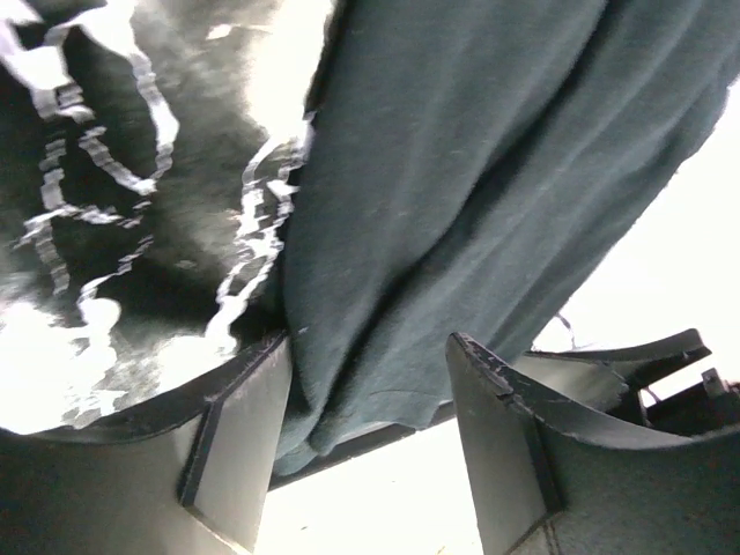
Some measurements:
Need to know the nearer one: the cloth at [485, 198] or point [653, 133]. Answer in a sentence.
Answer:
In the depth comparison of the cloth at [485, 198] and point [653, 133], the closer one is the cloth at [485, 198].
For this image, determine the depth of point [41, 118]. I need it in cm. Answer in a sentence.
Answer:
Point [41, 118] sits 7.3 cm from the camera.
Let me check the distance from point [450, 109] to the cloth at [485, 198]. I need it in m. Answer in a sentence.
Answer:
As the crow flies, point [450, 109] to the cloth at [485, 198] is 0.040 m.
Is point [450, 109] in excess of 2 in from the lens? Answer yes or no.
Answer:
Yes.
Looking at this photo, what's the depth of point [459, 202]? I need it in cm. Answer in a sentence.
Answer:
From where the picture was taken, point [459, 202] is about 14.7 cm away.
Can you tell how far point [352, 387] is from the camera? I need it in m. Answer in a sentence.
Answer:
Point [352, 387] has a depth from the camera of 0.177 m.
